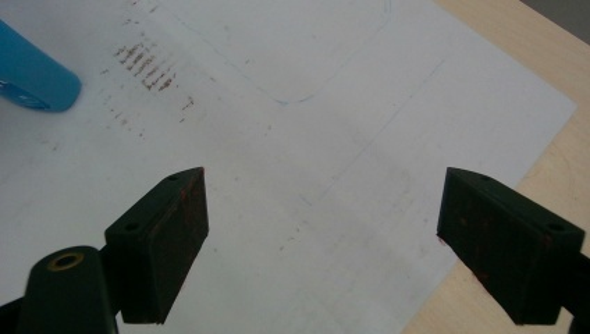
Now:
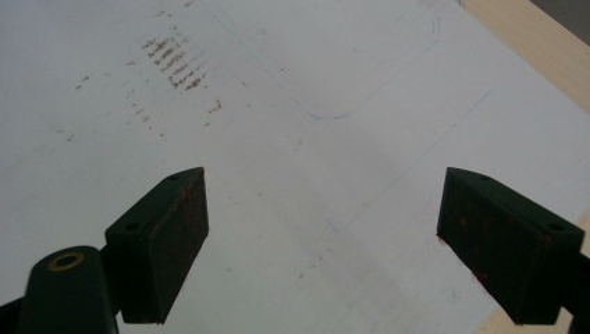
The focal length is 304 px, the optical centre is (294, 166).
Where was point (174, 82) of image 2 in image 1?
[147, 85]
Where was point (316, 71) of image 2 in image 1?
[279, 60]
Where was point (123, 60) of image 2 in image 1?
[97, 69]
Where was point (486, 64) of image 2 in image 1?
[437, 36]
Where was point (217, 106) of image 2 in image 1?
[190, 102]
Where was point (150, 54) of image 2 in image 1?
[122, 61]
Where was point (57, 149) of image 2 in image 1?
[45, 159]
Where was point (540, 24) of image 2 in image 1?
out of view
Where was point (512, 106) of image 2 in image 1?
[464, 72]
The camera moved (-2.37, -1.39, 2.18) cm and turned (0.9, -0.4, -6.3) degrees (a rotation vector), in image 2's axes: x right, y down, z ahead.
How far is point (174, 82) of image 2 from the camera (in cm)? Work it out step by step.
In image 1: (147, 85)
Lens distortion: small
Without the rotation = (147, 85) rotated by (-0.9, 0.4, 6.3) degrees = (160, 75)
Shift in x = 160 - 174 = -14 px
Pixels from centre = 160 - 294 = -134 px
Depth = (focal length * move right - pixels from centre * move ahead) / shift = (304 * (-2.37) - (-134) * 2.18) / (-14) = (-720.48 - (-292.12)) / (-14) = -428.36 / (-14) = 30.6 cm
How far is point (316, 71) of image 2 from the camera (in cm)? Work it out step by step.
In image 1: (279, 60)
Lens distortion: small
Without the rotation = (279, 60) rotated by (-0.9, 0.4, 6.3) degrees = (293, 64)
Shift in x = 293 - 316 = -23 px
Pixels from centre = 293 - 294 = -1 px
Depth = (focal length * move right - pixels from centre * move ahead) / shift = (304 * (-2.37) - (-1) * 2.18) / (-23) = (-720.48 - (-2.18)) / (-23) = -718.3 / (-23) = 31.2 cm
